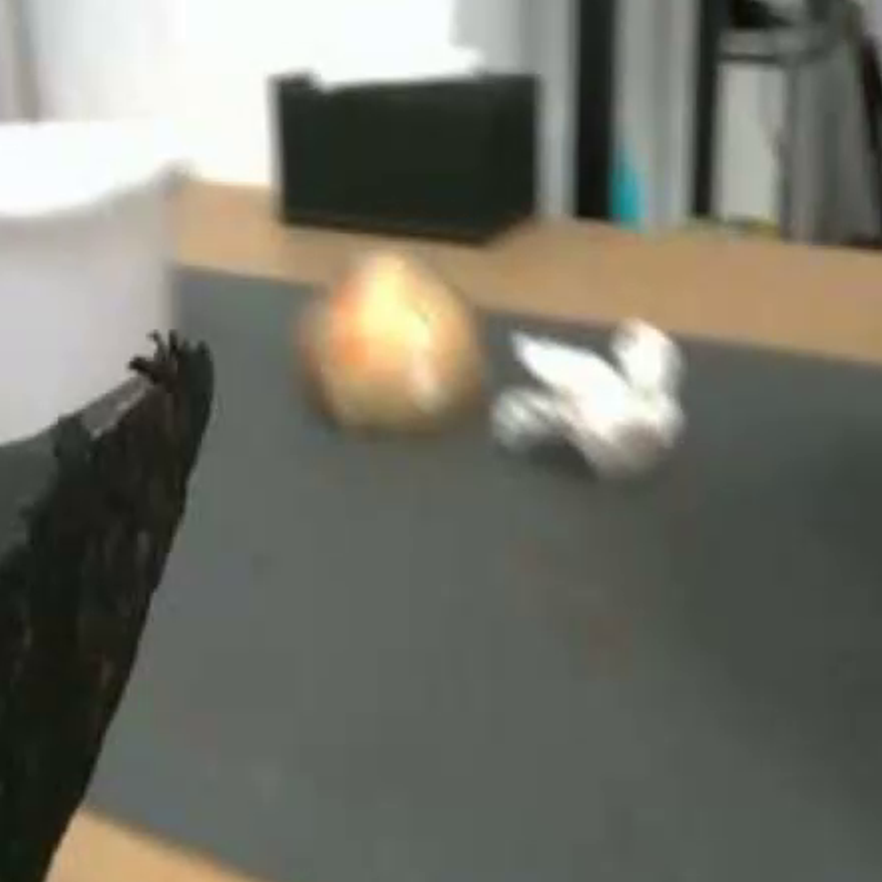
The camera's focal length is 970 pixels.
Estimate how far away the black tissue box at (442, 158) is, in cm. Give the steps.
Actual size ≈ 23.4 cm
Edges: (278, 158), (535, 158)
Size in pixels = 535 − 278 = 257 px
Distance from the camera = focal length × actual size ÷ size in pixels = 970 × 23.4 ÷ 257 = 88.3 cm
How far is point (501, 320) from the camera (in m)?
0.62
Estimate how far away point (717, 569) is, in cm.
37.2
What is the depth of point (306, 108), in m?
0.86
